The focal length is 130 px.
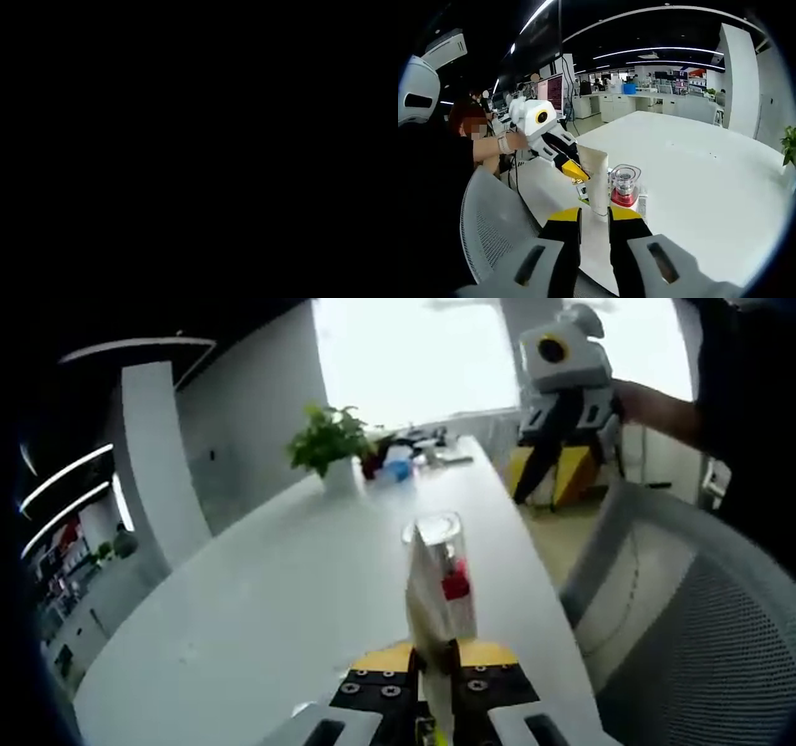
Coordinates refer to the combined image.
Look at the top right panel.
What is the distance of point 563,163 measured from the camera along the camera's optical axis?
0.217 m

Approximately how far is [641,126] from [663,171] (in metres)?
0.461

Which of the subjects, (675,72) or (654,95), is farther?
(675,72)

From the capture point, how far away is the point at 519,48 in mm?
611

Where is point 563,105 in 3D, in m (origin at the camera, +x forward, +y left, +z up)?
(0.634, 0.165, 0.219)

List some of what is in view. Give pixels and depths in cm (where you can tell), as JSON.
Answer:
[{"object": "tall white tube", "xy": [595, 180], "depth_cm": 20.0}, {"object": "clear red-based jar", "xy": [623, 185]}, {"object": "white counter", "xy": [696, 174], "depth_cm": 34.1}]

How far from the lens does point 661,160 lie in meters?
0.445

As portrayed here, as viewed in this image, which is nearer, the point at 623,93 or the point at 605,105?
the point at 623,93

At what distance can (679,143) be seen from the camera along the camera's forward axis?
0.540 meters

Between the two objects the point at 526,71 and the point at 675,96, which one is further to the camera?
the point at 675,96

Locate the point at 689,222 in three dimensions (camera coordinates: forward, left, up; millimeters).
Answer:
(208, -215, -172)

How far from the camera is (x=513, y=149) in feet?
0.873

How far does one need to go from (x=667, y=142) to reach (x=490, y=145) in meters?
0.683

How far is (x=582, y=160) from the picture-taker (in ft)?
0.664

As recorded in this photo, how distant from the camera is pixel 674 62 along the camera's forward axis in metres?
3.867

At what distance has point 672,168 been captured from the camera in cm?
39.2

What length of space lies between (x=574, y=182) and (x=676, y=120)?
856 mm

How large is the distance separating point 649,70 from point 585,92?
10.250ft
